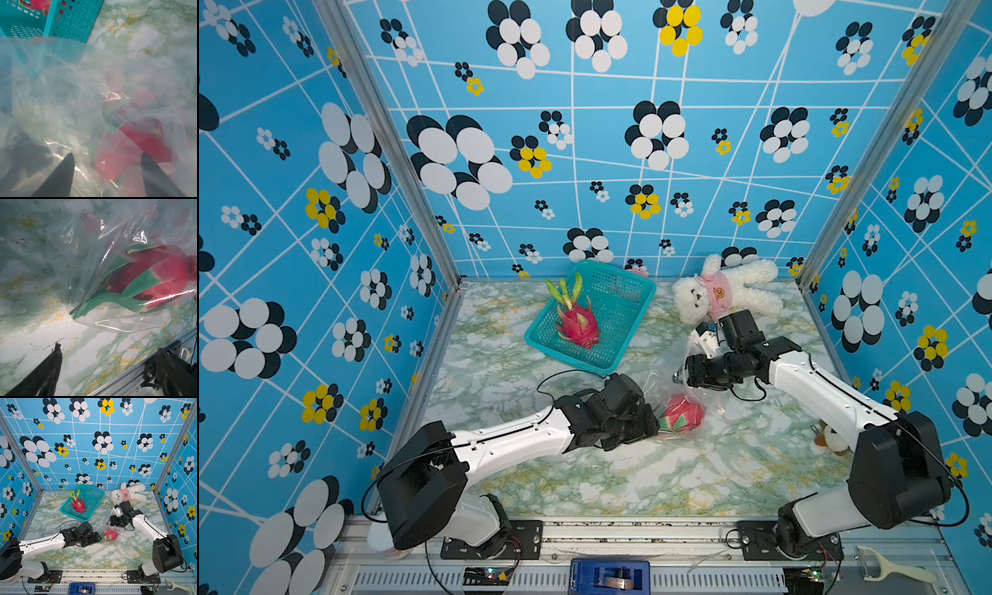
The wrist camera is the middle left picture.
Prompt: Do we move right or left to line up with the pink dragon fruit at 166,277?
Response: Right.

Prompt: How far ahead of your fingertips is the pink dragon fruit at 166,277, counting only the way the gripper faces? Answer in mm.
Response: 54 mm.

